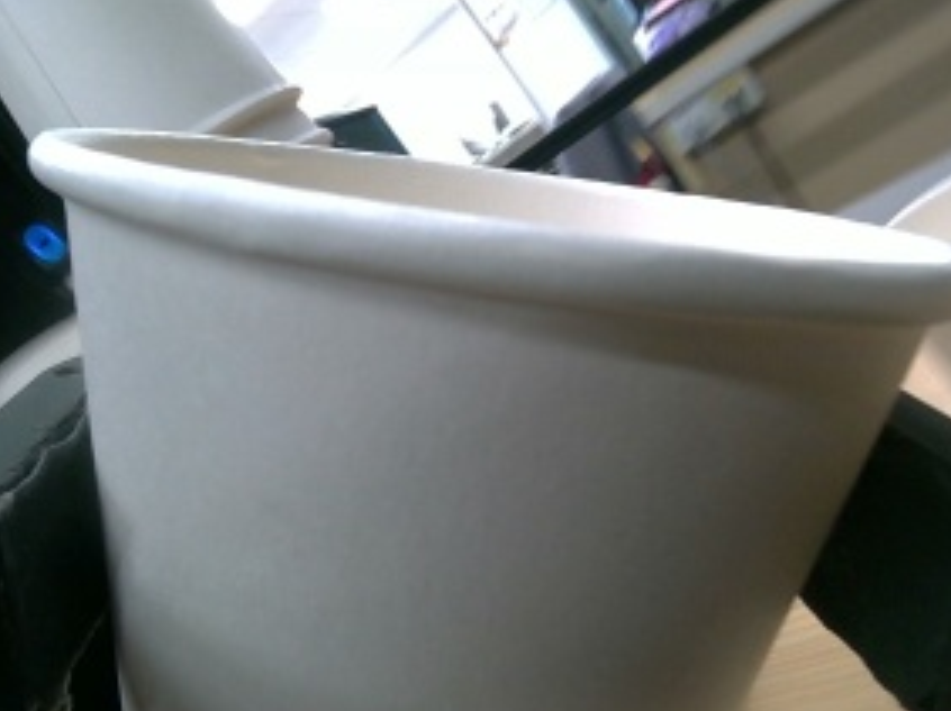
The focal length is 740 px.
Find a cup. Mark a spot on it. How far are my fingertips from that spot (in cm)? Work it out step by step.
Where the fingertips would meet: at (439, 386), depth: about 11.2 cm
Cup: at (480, 480), depth: about 5.0 cm
Ahead = object depth - fingertip depth = 5.0 - 11.2 = -6.2 cm
Right of the fingertips: about -0.2 cm
Down from the fingertips: about 0.3 cm
Total distance = sqrt(ahead^2 + right^2 + down^2) = sqrt((-6.2)^2 + (-0.2)^2 + 0.3^2) = 6.2 cm
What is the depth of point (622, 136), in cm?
333.4
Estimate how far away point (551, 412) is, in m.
0.048
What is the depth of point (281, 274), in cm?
4.8
